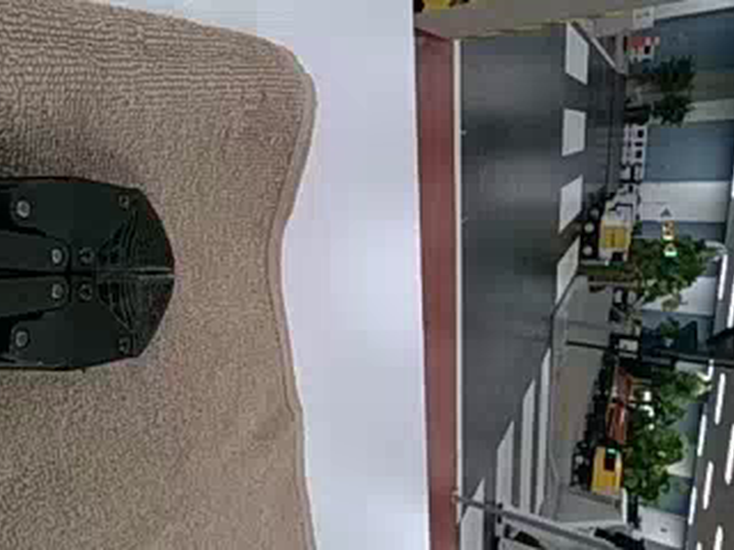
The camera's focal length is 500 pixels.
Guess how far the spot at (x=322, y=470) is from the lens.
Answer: 36.0 cm
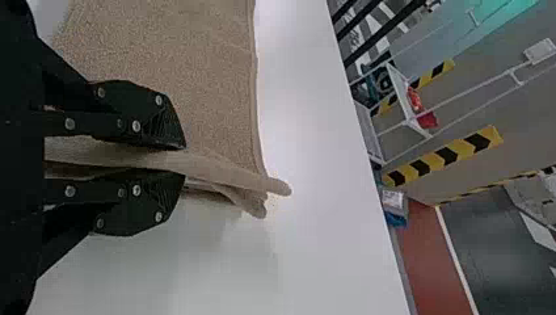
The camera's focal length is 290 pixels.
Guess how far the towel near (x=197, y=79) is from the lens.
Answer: 29.1 cm
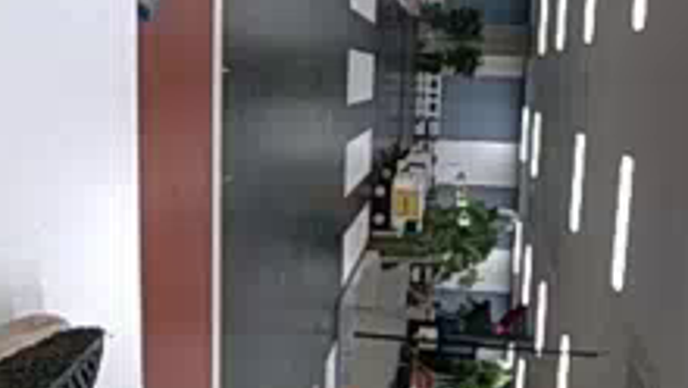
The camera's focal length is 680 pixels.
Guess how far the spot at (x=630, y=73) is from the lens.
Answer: 624.7 cm
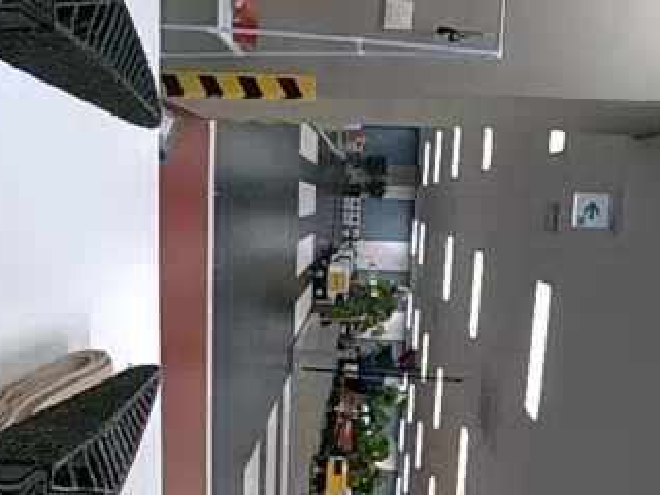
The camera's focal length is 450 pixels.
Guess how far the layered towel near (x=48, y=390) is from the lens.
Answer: 34.9 cm
